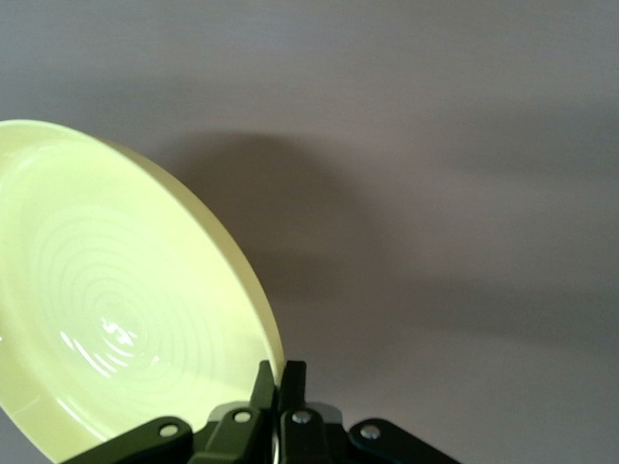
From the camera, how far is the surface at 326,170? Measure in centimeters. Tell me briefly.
From the lens, the surface at 326,170 is about 22.3 cm away.
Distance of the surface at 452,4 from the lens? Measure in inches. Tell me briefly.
Measured from the camera, the surface at 452,4 is 7.2 in away.
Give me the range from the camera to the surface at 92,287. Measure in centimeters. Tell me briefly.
Measured from the camera, the surface at 92,287 is 19.4 cm away.
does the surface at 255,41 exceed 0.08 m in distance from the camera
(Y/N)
Y
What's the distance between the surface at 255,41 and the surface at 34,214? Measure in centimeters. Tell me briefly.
From the surface at 255,41 to the surface at 34,214 it is 13.2 cm.
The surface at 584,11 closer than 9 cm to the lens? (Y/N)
N
